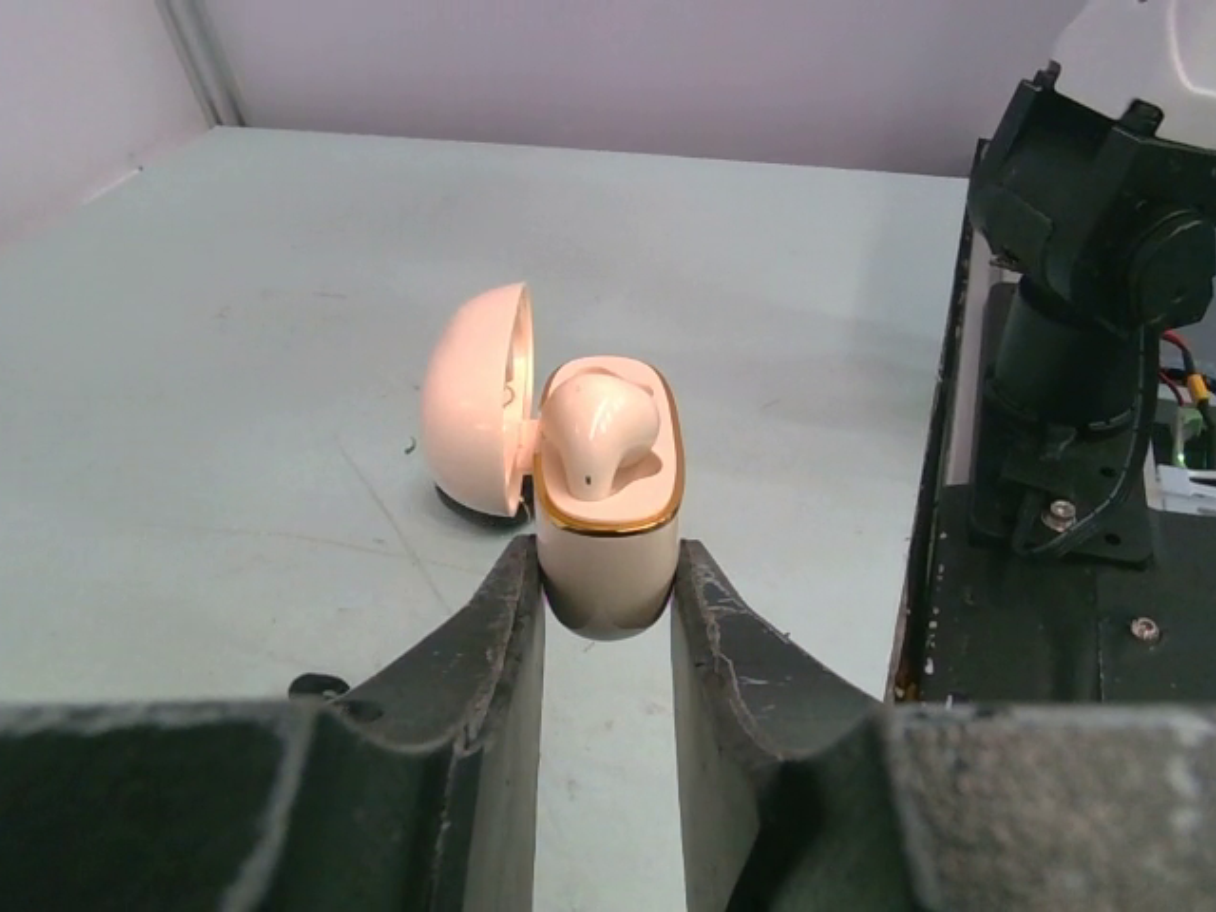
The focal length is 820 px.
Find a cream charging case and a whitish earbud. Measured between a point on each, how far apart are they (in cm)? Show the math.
Cream charging case: at (605, 540), depth ≈ 11.5 cm
Whitish earbud: at (599, 409), depth ≈ 11.6 cm
Difference in the image plane ≈ 1.8 cm
Depth difference = 11.6 - 11.5 = 0.1 cm
Distance = √(difference in the image plane² + depth difference²) = √(1.8² + 0.1²) = 1.8 cm
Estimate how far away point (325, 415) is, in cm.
45.4
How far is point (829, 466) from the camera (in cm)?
39.5
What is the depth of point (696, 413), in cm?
43.0
